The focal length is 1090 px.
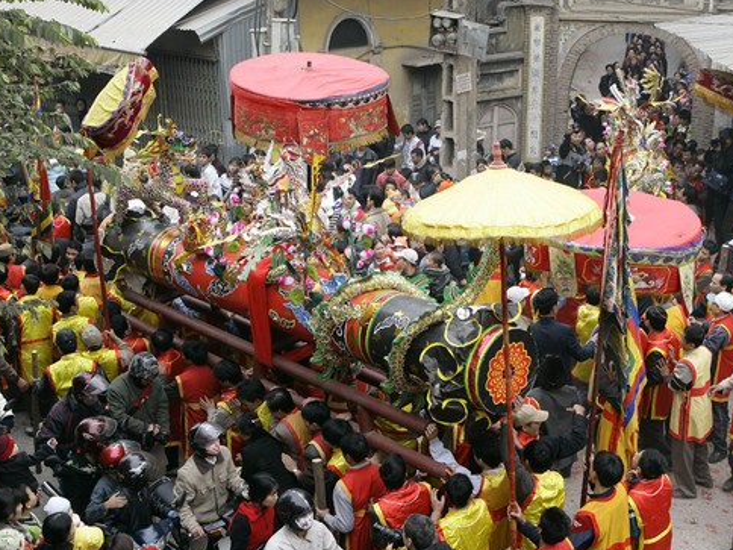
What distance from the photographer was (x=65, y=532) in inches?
238

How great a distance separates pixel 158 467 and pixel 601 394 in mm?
3697

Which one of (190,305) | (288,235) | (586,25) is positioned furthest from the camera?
(586,25)

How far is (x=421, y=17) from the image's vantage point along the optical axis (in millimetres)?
21547

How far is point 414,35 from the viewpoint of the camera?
2165cm

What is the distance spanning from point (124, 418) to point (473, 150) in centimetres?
1040

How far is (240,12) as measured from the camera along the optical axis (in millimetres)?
19051

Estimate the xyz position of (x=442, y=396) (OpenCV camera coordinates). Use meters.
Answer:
(0.48, 0.76, 6.86)

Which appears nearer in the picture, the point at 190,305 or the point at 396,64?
the point at 190,305

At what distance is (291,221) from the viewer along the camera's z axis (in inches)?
318

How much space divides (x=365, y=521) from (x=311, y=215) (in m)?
2.29

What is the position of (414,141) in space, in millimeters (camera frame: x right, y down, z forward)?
(813, -2271, 18671)

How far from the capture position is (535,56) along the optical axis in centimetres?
2094

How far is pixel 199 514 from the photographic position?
7.35m

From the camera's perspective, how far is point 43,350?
33.3 ft

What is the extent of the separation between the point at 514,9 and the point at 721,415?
12.8 metres

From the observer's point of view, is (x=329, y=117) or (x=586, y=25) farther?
(x=586, y=25)

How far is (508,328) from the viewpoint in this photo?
22.0 feet

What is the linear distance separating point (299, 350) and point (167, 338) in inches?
45.9

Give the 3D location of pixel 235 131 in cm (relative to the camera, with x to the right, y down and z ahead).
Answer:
(-130, -143, 1088)

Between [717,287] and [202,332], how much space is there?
4.78 metres

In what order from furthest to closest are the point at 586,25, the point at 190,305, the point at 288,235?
the point at 586,25
the point at 190,305
the point at 288,235
